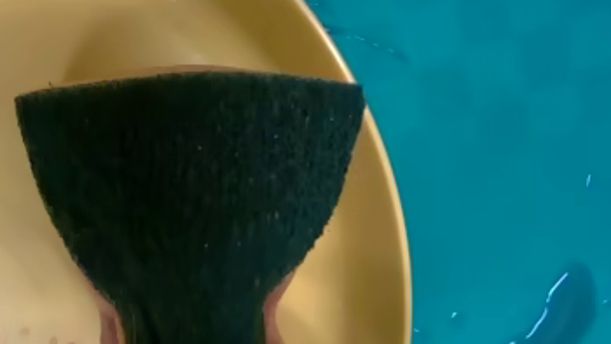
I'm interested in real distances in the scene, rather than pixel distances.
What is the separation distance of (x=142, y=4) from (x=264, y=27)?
24 millimetres

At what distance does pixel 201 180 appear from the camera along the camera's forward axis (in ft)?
0.229

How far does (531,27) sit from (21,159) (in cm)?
11.3

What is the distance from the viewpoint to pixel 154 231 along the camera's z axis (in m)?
0.070

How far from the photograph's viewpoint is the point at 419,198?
13.5 cm

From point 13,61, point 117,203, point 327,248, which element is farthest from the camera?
point 327,248

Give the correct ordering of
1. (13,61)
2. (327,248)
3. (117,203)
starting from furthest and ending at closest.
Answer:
(327,248) → (13,61) → (117,203)

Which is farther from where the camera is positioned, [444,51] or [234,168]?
[444,51]

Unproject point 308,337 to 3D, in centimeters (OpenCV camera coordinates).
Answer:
(0.0, 3.8, 13.0)

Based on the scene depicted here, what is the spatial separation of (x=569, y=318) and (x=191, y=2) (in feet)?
0.392

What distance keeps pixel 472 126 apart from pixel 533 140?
0.016 metres

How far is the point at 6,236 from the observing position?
10.5 centimetres

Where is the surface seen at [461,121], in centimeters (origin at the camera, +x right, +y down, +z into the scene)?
(3.4, -1.1, 13.5)

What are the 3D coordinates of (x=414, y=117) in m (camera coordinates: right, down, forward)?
(0.024, -0.012, 0.132)

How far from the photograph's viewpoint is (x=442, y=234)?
13.8 cm

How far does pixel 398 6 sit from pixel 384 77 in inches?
0.59

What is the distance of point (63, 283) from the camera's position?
0.109 meters

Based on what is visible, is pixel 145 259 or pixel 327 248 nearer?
pixel 145 259

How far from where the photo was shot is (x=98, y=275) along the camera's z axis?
0.073 m

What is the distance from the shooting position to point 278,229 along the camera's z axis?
7.5 centimetres

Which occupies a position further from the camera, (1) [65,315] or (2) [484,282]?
(2) [484,282]

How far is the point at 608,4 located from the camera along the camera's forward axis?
141 millimetres
